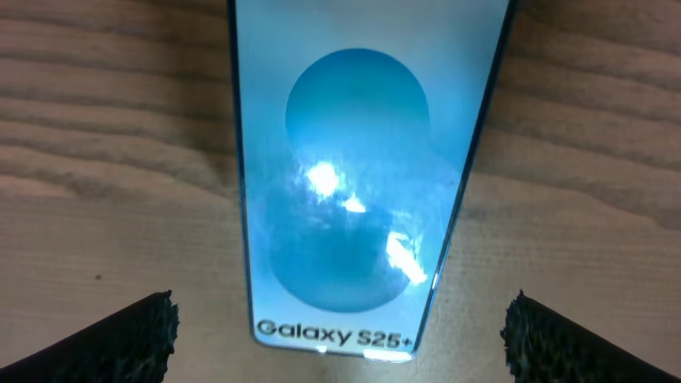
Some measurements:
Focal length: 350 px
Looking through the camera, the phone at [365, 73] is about 9.5 centimeters away.
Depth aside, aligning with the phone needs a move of 0.7 centimeters right and 5.9 centimeters up.
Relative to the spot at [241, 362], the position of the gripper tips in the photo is higher.
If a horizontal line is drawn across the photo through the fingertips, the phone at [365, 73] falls above it.
